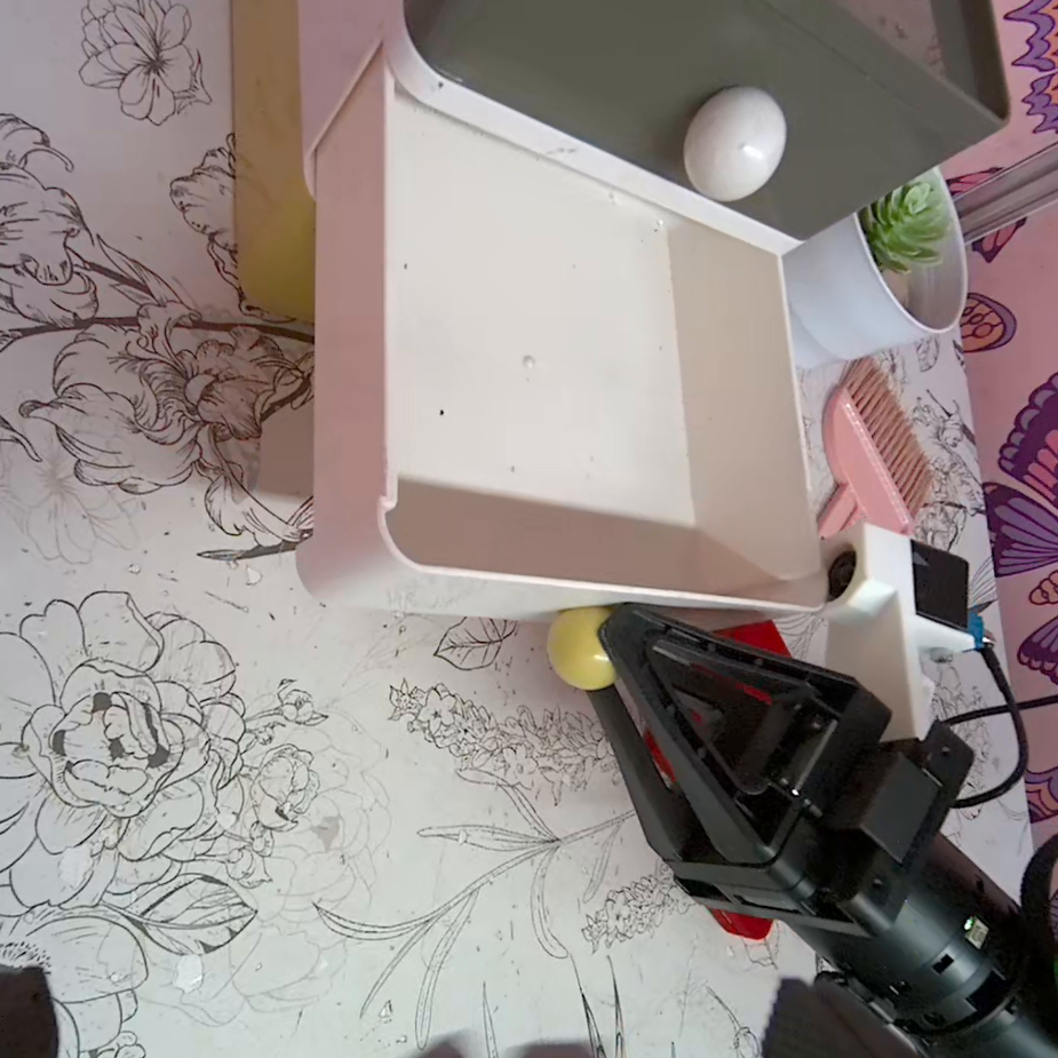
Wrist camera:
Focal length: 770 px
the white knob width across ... 0.029 m
